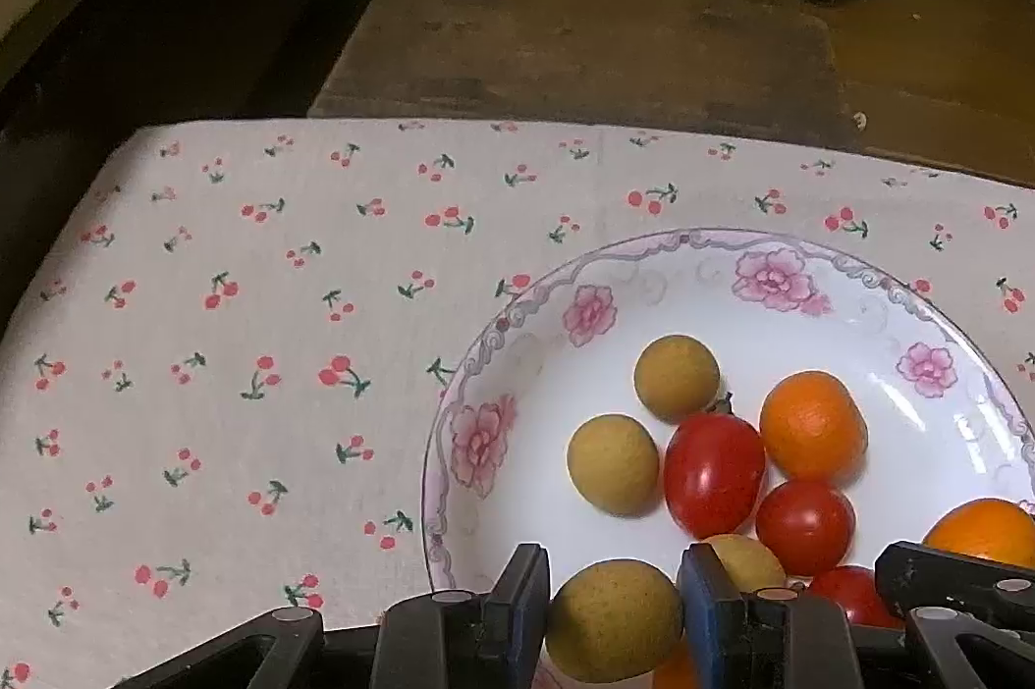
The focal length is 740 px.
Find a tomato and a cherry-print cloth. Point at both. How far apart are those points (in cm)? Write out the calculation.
Tomato: at (714, 465), depth ≈ 20.4 cm
Cherry-print cloth: at (195, 425), depth ≈ 22.3 cm
Gap in the image plane ≈ 17.3 cm
Depth gap = 22.3 - 20.4 = 1.9 cm
Distance = sqrt(gap in the image plane^2 + depth gap^2) = sqrt(17.3^2 + 1.9^2) = 17.4 cm
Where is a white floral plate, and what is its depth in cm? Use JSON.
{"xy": [774, 305], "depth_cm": 25.2}
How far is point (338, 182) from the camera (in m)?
0.287
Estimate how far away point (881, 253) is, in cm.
29.5
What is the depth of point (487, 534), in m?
0.197
